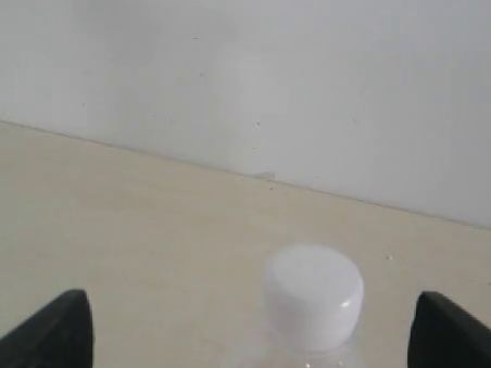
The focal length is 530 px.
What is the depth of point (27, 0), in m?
0.573
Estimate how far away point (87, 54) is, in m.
0.586
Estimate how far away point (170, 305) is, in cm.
42.9
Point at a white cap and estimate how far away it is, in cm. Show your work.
Pixel: (312, 286)
Edges: (307, 351), (318, 245)
Apparent size = √((318 - 307)² + (351 - 245)²) = 107 px
Real size ≈ 3.4 cm
Depth = focal length × real size / apparent size = 530 × 3.4 / 107 = 16.8 cm
